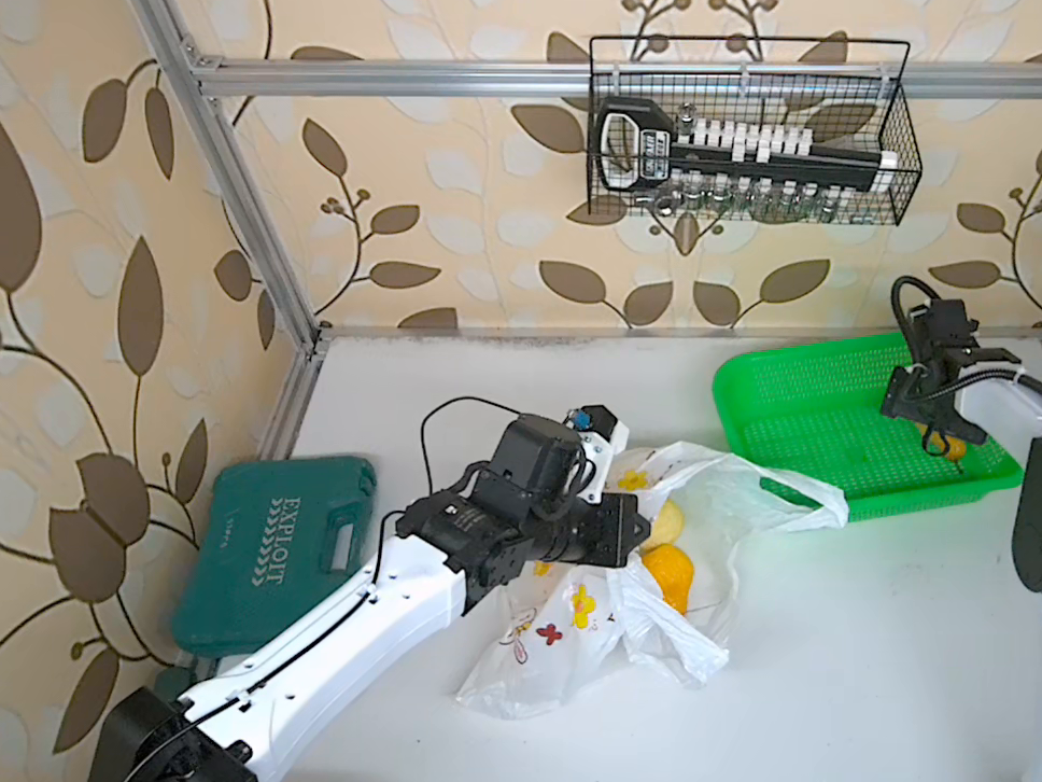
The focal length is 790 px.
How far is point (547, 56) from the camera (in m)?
0.94
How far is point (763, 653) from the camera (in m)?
0.92
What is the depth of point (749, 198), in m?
0.90
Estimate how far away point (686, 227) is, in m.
1.13
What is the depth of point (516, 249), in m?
1.16
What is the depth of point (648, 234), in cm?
113.3
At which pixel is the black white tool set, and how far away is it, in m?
(643, 144), 0.856 m
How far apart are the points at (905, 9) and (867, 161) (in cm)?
20.3
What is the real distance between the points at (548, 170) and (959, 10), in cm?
52.0
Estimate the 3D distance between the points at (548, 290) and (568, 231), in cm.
12.0
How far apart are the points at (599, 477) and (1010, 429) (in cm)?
37.4
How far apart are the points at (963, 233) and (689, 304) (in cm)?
40.9
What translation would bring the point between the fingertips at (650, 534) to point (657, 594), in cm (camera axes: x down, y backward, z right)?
4.6, 6.0, 0.5
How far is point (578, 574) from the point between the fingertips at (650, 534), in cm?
8.3
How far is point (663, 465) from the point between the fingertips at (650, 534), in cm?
9.3
